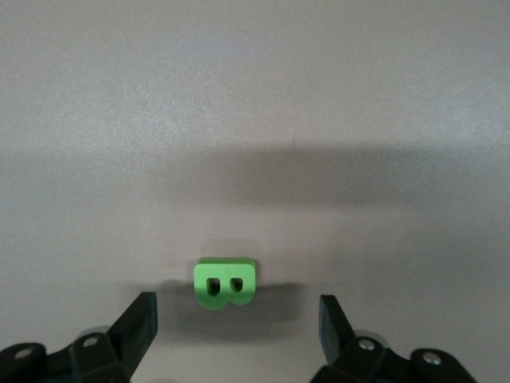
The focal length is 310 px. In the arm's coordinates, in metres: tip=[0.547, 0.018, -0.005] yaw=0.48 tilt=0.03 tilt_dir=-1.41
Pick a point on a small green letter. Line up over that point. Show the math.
Small green letter: at (224, 279)
Spot straight below the gripper: (238, 309)
Offset right in the image ≈ -0.005 m
Offset up in the image ≈ 0.020 m
Image right, in the arm's axes = (cos(yaw), sin(yaw)) = (cos(0.48), sin(0.48)) = (0.887, 0.462)
Image up, in the arm's axes = (-sin(yaw), cos(yaw)) = (-0.462, 0.887)
Move = offset right × image right + offset up × image up = -0.005 × (0.887, 0.462) + 0.020 × (-0.462, 0.887) = (-0.014, 0.015) m
Target = tip + move = (0.547, 0.018) + (-0.014, 0.015) = (0.533, 0.033) m
Distance to move = √((-0.014)² + 0.015²) = 0.021 m
Lined up to begin with (within 0.02 m)? 0.021 ≥ 0.02, so no
